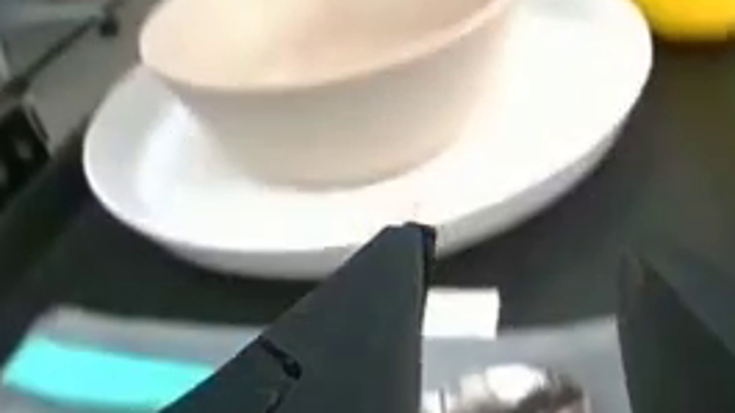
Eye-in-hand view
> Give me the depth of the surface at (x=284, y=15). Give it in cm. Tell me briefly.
The depth of the surface at (x=284, y=15) is 46 cm.
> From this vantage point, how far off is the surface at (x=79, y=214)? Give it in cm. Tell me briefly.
Along the camera's viewing axis, the surface at (x=79, y=214) is 41 cm out.
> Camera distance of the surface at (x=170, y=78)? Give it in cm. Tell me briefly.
The range from the camera to the surface at (x=170, y=78) is 35 cm.
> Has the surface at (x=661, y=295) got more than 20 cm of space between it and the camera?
No
